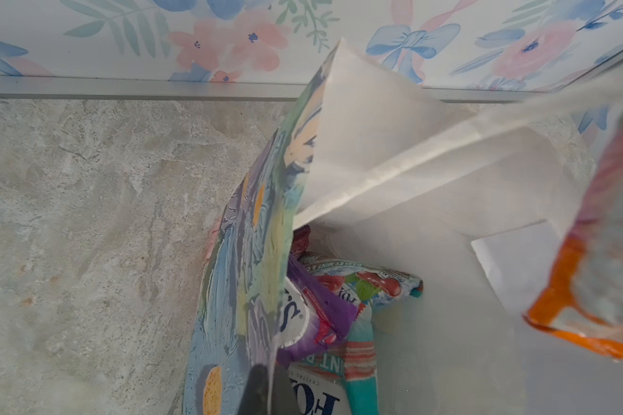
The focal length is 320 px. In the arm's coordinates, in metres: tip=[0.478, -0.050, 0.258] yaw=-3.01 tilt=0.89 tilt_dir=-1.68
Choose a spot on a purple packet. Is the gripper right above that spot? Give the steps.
Purple packet: pixel (309, 287)
Spot straight below the gripper: (198, 354)
Offset right in the picture: about 0.056 m
Offset up in the picture: about 0.041 m
Picture right, in the arm's axes = (cos(yaw), sin(yaw)) = (cos(-3.01), sin(-3.01)) = (-0.991, -0.131)
Picture up, in the arm's axes = (-sin(yaw), cos(yaw)) = (0.131, -0.991)
Move = offset right * picture right + offset up * picture up = 0.056 * (-0.991, -0.131) + 0.041 * (0.131, -0.991) = (-0.050, -0.048) m
Target = tip + move = (0.478, -0.050) + (-0.050, -0.048) = (0.428, -0.098) m
Distance to move = sqrt((-0.050)^2 + (-0.048)^2) = 0.069 m
Lined up (within 0.02 m)? 0.069 >= 0.02, so no
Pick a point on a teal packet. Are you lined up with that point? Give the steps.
Teal packet: pixel (361, 399)
Spot straight below the gripper: (198, 354)
Offset right in the picture: about 0.095 m
Offset up in the picture: about -0.023 m
Picture right, in the arm's axes = (cos(yaw), sin(yaw)) = (cos(-3.01), sin(-3.01)) = (-0.991, -0.131)
Picture up, in the arm's axes = (-sin(yaw), cos(yaw)) = (0.131, -0.991)
Move = offset right * picture right + offset up * picture up = 0.095 * (-0.991, -0.131) + (-0.023) * (0.131, -0.991) = (-0.097, 0.010) m
Target = tip + move = (0.478, -0.050) + (-0.097, 0.010) = (0.381, -0.040) m
Distance to move = sqrt((-0.097)^2 + 0.010^2) = 0.098 m
Lined up (within 0.02 m)? 0.098 >= 0.02, so no
